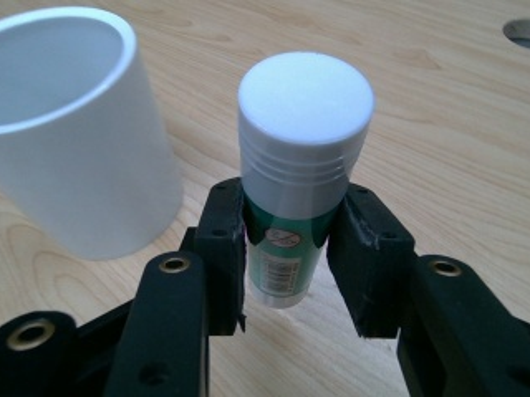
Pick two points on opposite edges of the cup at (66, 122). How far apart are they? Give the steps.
Actual size ≈ 8.2 cm
Edges: (3, 193), (137, 43)
Apparent size = √((137 - 3)² + (193 - 43)²) = 201 px
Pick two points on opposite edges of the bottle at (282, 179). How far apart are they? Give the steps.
Actual size ≈ 2.3 cm
Edges: (242, 179), (348, 179)
Apparent size = 348 - 242 = 106 px
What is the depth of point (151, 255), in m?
0.196
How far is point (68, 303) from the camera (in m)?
0.182
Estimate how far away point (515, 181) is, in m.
0.211
